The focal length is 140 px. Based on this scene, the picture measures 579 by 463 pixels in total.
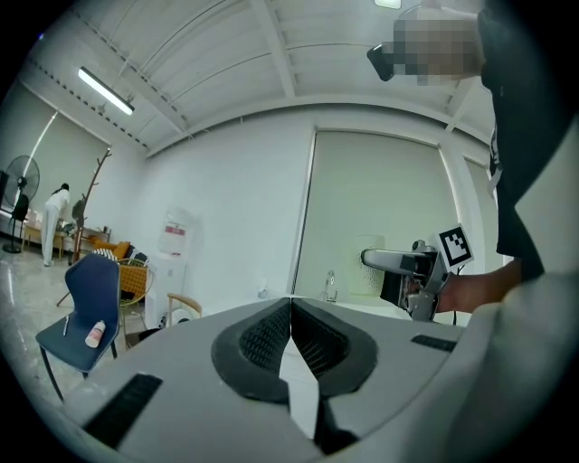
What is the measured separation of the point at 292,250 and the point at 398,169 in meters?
1.286

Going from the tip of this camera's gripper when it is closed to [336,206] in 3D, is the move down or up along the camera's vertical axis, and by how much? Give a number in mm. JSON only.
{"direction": "up", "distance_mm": 259}

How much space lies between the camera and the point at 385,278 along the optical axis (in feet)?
0.664

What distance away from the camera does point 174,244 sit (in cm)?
107.6

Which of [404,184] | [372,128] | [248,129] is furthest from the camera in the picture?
[248,129]

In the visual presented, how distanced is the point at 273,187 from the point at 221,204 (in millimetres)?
549

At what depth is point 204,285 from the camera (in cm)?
106.5

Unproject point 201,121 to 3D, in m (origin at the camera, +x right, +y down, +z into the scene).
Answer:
(-1.347, -1.657, 1.516)

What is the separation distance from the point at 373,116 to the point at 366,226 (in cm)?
126.2

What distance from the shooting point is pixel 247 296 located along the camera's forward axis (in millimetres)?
958

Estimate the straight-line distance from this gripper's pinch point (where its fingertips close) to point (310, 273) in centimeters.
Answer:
98.1

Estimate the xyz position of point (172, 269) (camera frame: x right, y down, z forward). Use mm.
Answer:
(-1087, 355, 1004)

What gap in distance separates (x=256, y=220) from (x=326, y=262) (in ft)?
2.147

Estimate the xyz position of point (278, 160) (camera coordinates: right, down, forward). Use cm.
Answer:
(-11.3, -66.3, 120.0)

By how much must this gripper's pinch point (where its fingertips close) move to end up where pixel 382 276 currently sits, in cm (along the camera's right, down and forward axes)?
(14.5, 2.3, 8.6)

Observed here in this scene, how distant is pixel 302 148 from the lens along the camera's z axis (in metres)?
1.174

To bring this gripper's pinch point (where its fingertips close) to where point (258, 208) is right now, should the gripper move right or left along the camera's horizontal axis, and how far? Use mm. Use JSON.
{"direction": "left", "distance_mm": 276}

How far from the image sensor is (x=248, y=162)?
1.284m

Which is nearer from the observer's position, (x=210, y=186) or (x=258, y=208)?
(x=258, y=208)

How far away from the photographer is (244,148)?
53.45 inches

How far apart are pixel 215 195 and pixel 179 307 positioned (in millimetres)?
1167

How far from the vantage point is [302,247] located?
1101 mm

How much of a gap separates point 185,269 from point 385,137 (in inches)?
100.90

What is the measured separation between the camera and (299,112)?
1331mm

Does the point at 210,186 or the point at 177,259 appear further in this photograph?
the point at 210,186

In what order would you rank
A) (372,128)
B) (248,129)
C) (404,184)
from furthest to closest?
(248,129) > (372,128) > (404,184)

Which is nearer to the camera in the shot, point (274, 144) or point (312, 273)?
point (312, 273)
